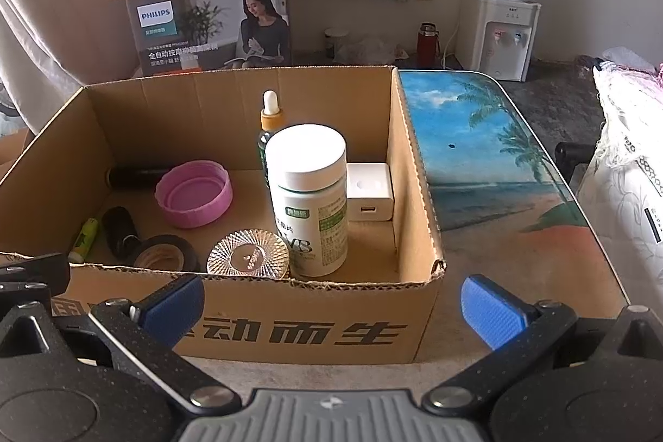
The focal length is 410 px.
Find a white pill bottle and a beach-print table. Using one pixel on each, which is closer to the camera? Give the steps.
White pill bottle: at (308, 198), depth ~ 26.1 cm
Beach-print table: at (499, 177), depth ~ 41.0 cm
Compare the depths: 26.1 < 41.0
Closer: white pill bottle
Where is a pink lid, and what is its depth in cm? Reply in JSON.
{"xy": [194, 193], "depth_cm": 39.0}
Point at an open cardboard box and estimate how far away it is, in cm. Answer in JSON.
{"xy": [369, 330], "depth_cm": 22.0}
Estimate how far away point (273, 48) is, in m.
1.107
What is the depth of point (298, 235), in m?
0.286
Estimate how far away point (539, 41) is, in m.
1.683
